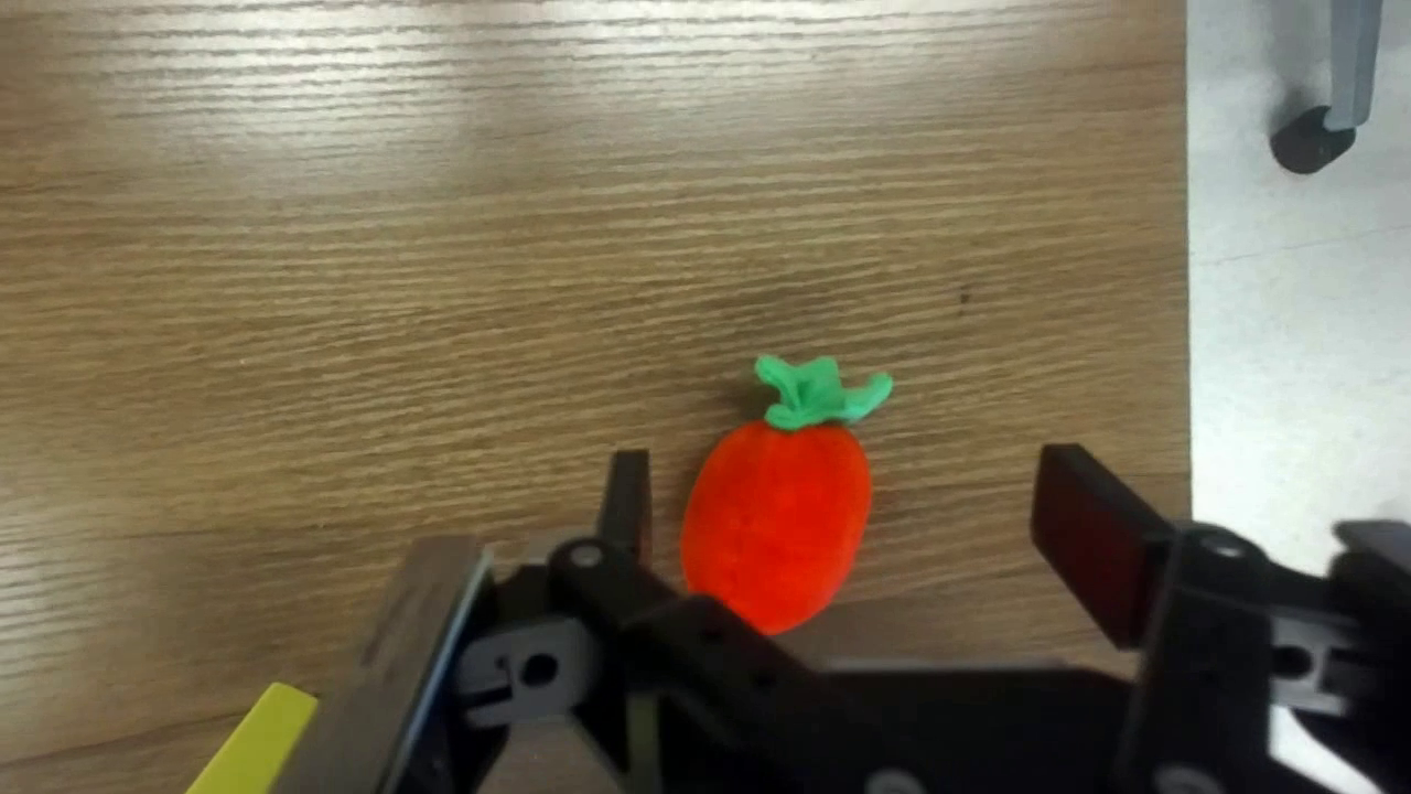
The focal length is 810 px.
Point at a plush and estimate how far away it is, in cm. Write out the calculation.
Position in the image: (781, 494)
Endpoints: (702, 467), (867, 516)
Apparent size = √((867 - 702)² + (516 - 467)²) = 172 px
True size ≈ 4.6 cm
Depth = focal length · true size / apparent size = 810 · 4.6 / 172 = 21.7 cm
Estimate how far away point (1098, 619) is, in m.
0.14
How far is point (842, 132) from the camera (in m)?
0.23
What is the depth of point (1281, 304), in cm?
104.1
